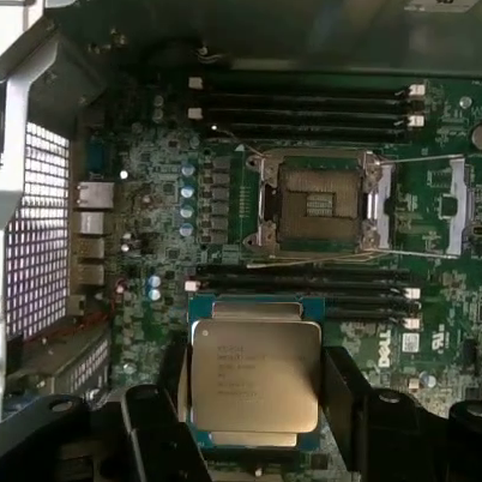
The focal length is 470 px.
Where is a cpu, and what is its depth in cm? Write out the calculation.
Pixel: (255, 375)
Edges: (248, 447), (252, 297)
Apparent span = √((252 − 248)² + (447 − 297)²) = 150 px
Real span ≈ 4.4 cm
Depth = focal length × real span / apparent span = 470 × 4.4 / 150 = 13.8 cm
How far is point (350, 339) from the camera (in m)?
0.34
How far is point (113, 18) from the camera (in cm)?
23.4
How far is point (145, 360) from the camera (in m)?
0.34
